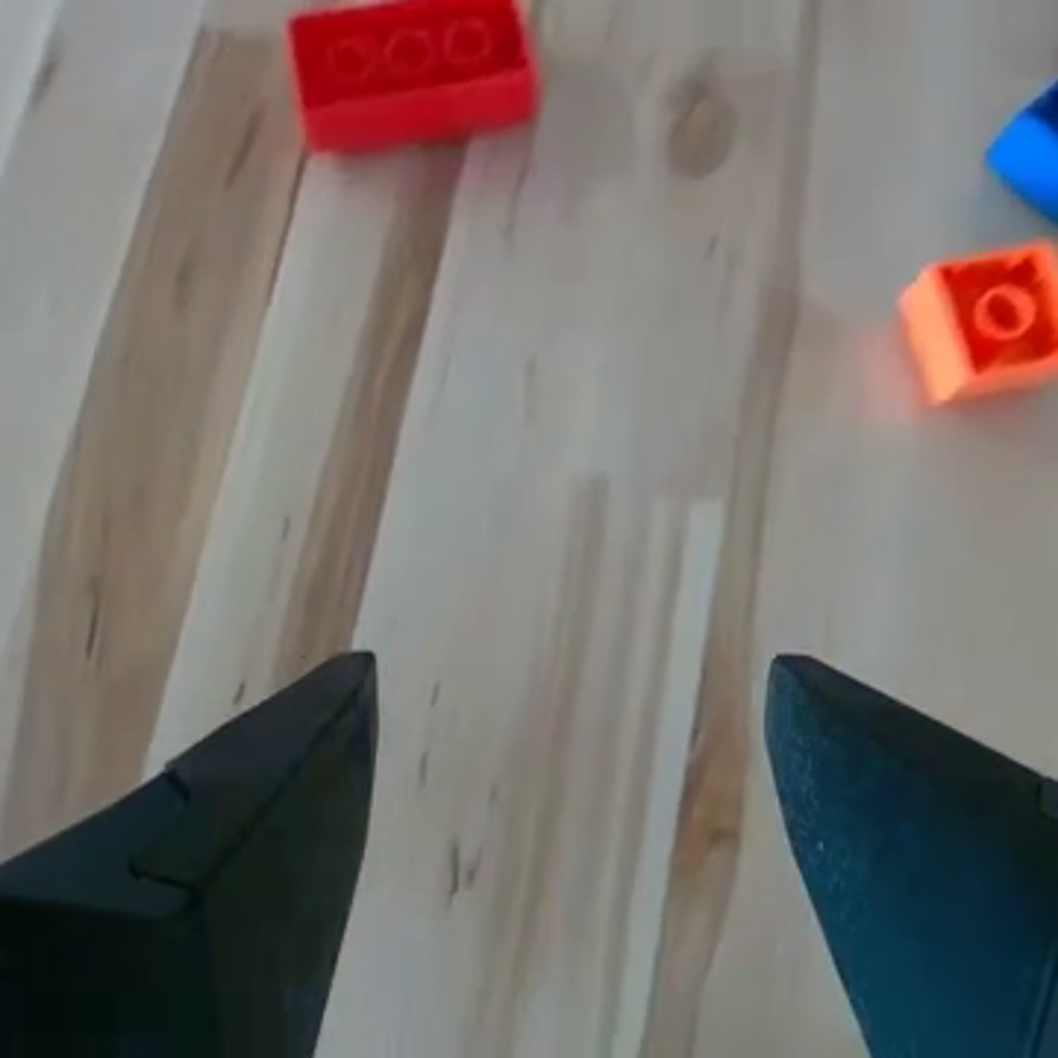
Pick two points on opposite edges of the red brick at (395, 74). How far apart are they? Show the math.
True size ≈ 6.3 cm
Edge pixels: (299, 86), (533, 58)
Size in pixels = sqrt((533 - 299)^2 + (86 - 58)^2) = 236 px
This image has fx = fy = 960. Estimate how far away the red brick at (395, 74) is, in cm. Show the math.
Depth = focal length * true size / size in pixels = 960 * 6.3 / 236 = 25.6 cm
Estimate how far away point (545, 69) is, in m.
0.279
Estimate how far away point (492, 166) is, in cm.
27.3
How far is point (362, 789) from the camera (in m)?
0.098
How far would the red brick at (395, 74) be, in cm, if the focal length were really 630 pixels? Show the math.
Depth = focal length * true size / size in pixels = 630 * 6.3 / 236 = 16.8 cm
